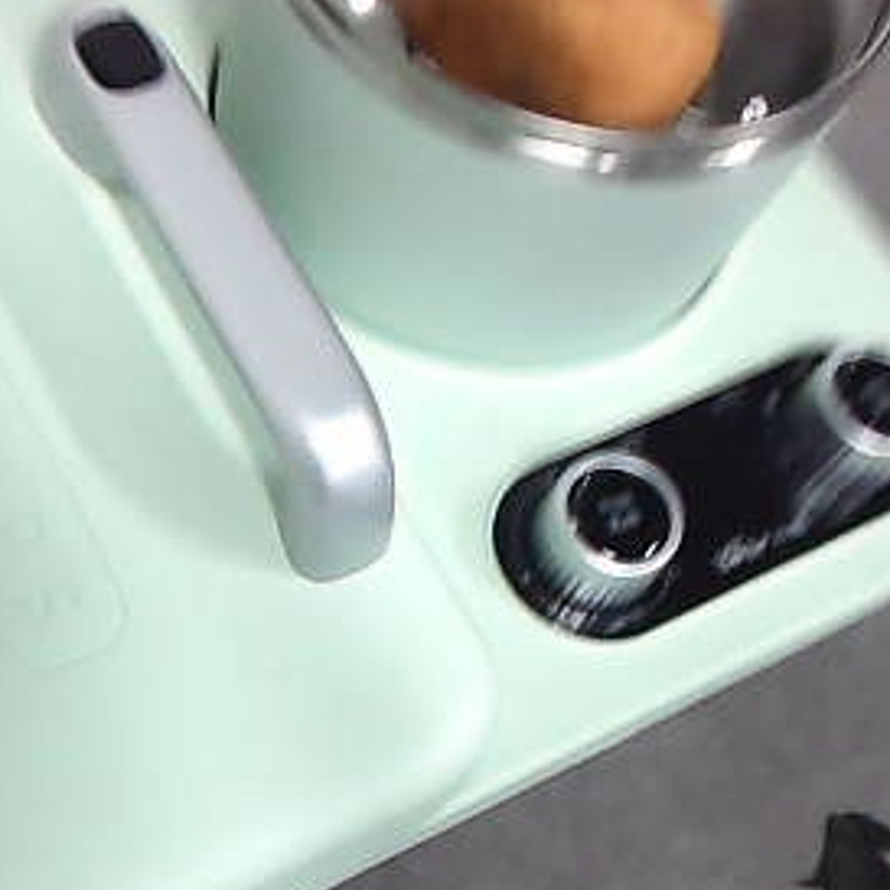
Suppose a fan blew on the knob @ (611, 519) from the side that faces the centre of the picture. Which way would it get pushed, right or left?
right
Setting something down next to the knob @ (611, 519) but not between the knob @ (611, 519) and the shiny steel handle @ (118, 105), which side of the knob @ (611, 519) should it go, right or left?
right
